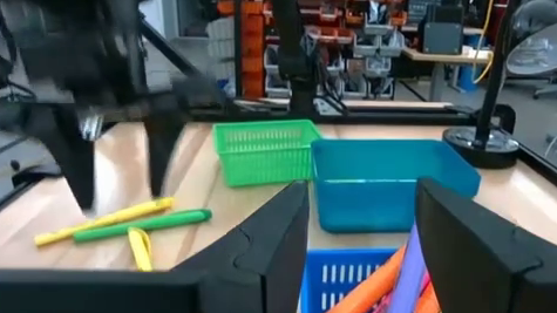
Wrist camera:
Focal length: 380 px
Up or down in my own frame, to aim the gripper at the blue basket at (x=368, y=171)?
Down.
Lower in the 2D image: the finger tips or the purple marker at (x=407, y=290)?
The purple marker at (x=407, y=290).
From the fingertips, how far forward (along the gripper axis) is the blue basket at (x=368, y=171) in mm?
367mm.
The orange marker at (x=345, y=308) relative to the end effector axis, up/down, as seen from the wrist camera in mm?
150mm down.
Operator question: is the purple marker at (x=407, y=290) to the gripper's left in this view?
No.
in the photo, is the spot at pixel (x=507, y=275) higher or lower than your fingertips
Lower.
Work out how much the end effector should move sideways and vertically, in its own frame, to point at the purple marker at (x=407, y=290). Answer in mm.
49mm to the right, 144mm down.
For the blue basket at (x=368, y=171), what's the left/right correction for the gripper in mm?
53mm to the right.
